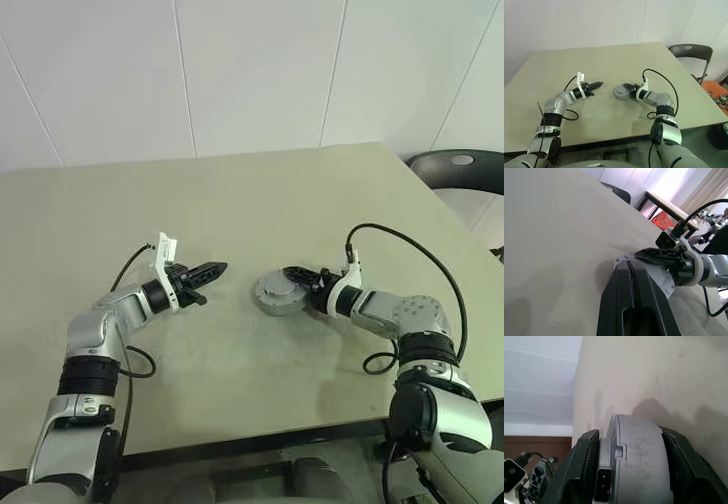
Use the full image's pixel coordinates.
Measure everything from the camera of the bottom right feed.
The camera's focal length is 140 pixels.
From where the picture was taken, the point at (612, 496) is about 0.063 meters away.
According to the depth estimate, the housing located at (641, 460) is 0.066 meters from the camera.
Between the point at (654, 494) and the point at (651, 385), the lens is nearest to the point at (654, 494).
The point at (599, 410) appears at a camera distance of 0.266 meters.
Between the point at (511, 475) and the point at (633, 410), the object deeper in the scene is the point at (511, 475).
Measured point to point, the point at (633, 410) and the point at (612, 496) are 0.087 meters apart.
